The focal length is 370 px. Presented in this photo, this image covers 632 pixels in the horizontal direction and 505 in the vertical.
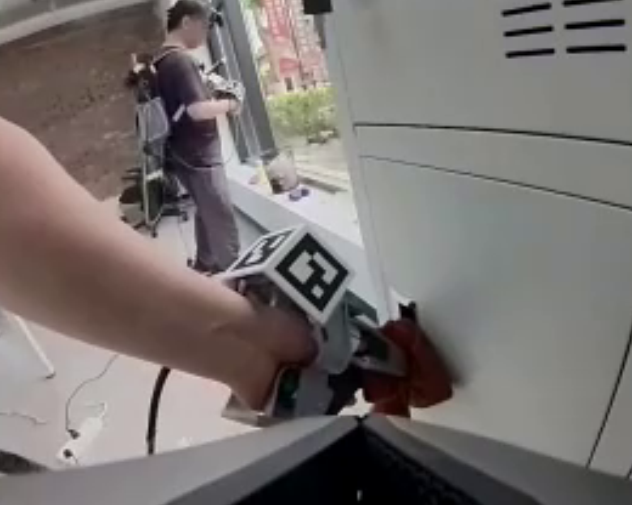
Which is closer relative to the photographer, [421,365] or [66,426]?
[421,365]

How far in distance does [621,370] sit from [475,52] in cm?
20.5

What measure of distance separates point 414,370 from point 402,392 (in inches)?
0.99

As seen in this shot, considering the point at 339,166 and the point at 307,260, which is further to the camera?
the point at 339,166

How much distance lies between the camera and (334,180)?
2.087 metres

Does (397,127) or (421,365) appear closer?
(397,127)

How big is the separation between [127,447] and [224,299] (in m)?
1.461

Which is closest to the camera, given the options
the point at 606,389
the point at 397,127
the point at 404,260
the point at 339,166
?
the point at 606,389

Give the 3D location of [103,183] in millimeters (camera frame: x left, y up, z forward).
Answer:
(2553, 802, 4113)

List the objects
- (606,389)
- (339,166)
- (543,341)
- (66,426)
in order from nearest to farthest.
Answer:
(606,389)
(543,341)
(66,426)
(339,166)

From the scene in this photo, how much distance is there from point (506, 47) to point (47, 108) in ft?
16.450

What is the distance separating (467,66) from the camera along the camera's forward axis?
189 mm

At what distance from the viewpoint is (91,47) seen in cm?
365.1

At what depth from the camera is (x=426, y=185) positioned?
26.9 centimetres

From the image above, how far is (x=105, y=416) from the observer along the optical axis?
149.8cm

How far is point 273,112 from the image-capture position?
2.778 m

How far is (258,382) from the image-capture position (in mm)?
269

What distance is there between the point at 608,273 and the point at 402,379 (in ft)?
0.769

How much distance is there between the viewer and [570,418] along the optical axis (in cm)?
21.6

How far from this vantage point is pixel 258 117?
112.61 inches

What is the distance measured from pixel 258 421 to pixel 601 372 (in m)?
0.239

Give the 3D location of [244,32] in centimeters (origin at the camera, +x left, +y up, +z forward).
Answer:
(59.5, 170.8, 261.0)

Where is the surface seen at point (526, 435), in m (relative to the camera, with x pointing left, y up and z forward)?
(-0.179, -0.163, 0.270)
